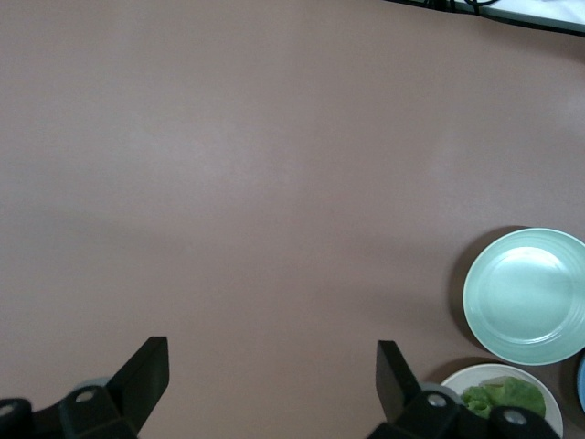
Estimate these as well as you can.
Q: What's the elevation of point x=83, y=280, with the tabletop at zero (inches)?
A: 0.0 in
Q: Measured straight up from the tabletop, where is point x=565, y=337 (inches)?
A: 0.7 in
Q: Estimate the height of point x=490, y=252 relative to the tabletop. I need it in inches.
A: 0.7 in
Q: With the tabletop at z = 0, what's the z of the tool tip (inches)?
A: 14.8 in
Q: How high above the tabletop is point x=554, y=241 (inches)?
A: 0.7 in
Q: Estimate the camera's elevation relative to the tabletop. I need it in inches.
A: 21.1 in
